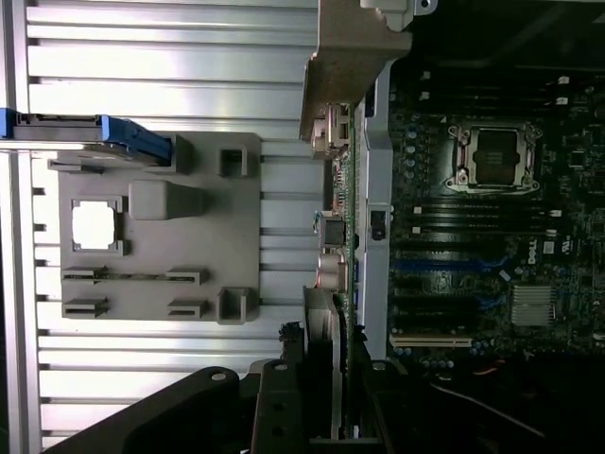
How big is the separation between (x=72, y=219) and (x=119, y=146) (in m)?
0.183

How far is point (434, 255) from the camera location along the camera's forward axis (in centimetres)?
39.9

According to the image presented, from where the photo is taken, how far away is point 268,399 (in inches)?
3.45

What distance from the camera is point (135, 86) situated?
402mm

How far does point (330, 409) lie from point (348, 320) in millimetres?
29

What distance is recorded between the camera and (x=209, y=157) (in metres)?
0.402

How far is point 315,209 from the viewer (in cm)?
41.3

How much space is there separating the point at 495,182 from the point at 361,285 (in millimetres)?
230

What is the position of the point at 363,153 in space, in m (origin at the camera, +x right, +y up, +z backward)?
(0.042, 0.053, -0.255)

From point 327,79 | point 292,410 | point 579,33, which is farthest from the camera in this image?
point 579,33

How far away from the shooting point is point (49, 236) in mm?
413

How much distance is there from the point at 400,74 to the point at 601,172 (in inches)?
9.58

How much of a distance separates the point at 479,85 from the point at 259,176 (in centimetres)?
25.1

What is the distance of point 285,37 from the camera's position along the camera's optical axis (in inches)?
15.68

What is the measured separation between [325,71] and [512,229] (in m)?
0.365

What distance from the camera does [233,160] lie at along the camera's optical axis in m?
0.380

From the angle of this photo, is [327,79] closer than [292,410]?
No

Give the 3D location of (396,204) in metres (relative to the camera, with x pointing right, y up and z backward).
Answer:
(0.101, 0.029, -0.395)

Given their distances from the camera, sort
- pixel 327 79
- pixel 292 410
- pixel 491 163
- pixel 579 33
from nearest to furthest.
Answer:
pixel 292 410 → pixel 327 79 → pixel 579 33 → pixel 491 163

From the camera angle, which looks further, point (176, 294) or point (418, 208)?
point (176, 294)

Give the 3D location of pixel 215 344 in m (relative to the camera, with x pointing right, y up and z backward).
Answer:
(-0.098, -0.129, -0.423)

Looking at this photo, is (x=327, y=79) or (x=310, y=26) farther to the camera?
(x=310, y=26)

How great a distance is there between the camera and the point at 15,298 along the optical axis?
1.364 feet
